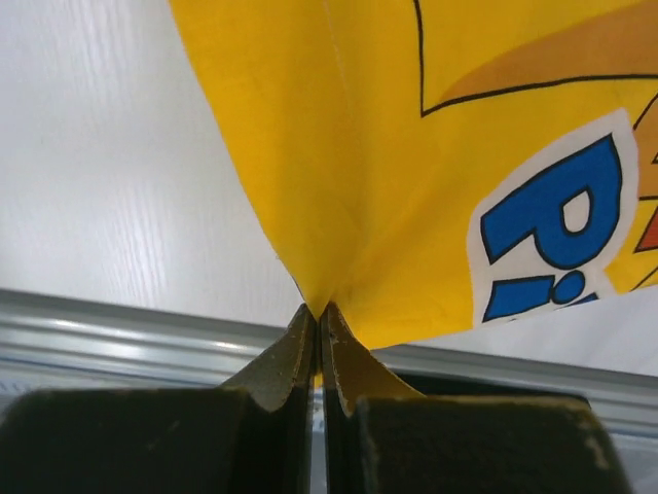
[INFO] pixel (307, 46) observed depth (cm): 15.2
[INFO] pixel (324, 344) observed depth (cm): 10.1
[INFO] estimated depth of pixel (175, 203) (cm): 21.8
